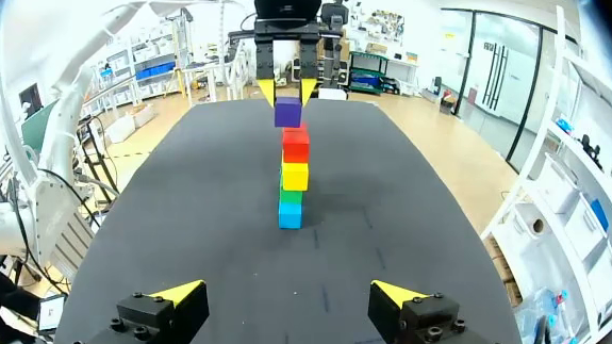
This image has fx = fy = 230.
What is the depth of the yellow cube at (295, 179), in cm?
27.3
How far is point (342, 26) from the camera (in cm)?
191.1
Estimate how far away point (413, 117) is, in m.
2.955
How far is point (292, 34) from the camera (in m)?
0.209
